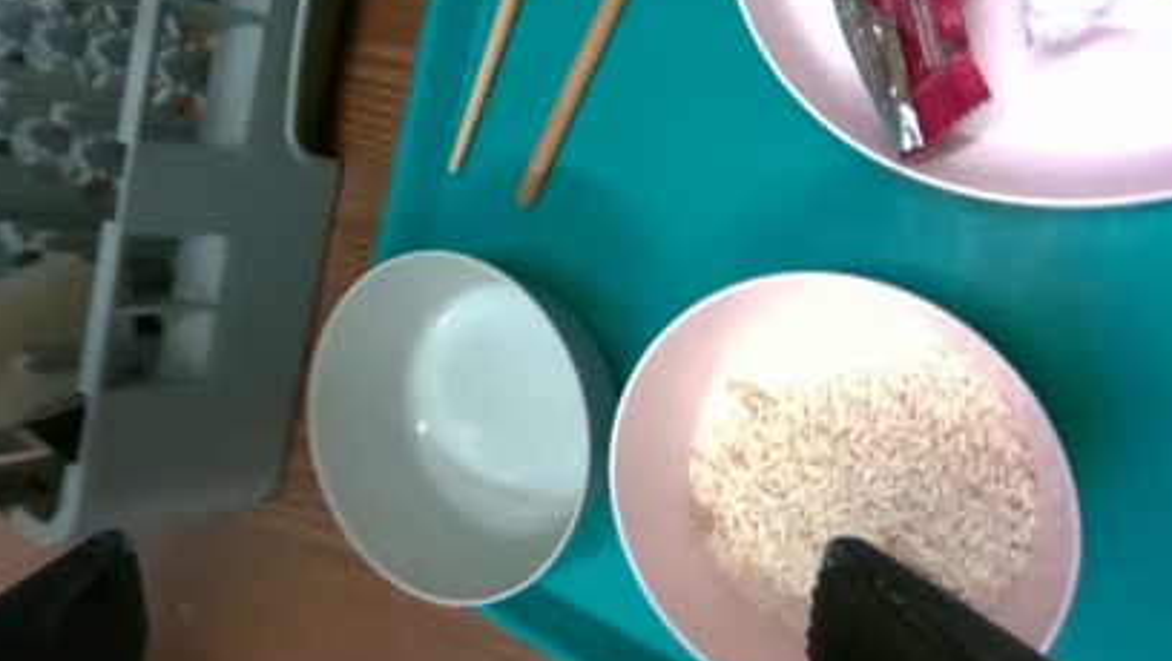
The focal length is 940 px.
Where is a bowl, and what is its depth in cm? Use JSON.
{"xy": [461, 400], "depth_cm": 36.5}
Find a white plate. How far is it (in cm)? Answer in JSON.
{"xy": [1156, 116], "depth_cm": 23.8}
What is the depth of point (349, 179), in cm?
41.1
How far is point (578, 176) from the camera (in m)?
0.342
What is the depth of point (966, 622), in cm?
7.3
